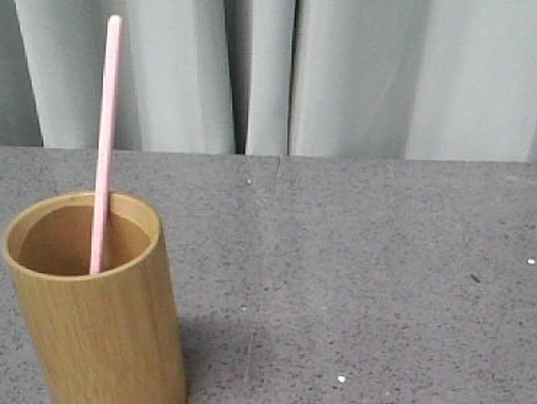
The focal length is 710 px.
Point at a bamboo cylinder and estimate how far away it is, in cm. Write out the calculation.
Pixel: (102, 330)
Edges: (32, 341), (172, 296)
Size in the image = √((172 - 32)² + (341 - 296)²) = 147 px
Actual size ≈ 7.3 cm
Depth = focal length · actual size / size in the image = 710 · 7.3 / 147 = 35.3 cm
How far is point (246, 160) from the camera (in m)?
0.692
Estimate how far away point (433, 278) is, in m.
0.555
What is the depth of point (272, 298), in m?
0.531
